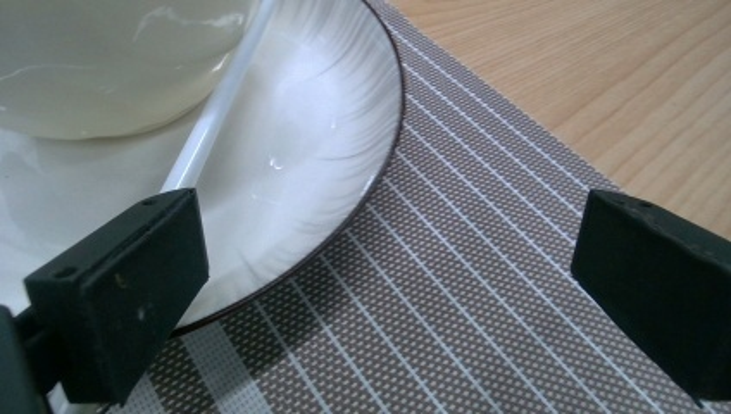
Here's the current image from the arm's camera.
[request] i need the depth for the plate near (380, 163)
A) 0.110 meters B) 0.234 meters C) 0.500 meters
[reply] A)
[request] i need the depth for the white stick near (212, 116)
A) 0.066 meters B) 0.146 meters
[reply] B)
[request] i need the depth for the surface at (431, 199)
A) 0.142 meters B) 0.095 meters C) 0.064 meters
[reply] A)
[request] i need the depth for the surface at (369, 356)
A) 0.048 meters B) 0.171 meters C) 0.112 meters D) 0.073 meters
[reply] C)
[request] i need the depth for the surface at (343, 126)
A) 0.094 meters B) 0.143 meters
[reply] B)
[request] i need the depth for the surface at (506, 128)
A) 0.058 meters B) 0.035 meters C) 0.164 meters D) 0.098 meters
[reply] C)
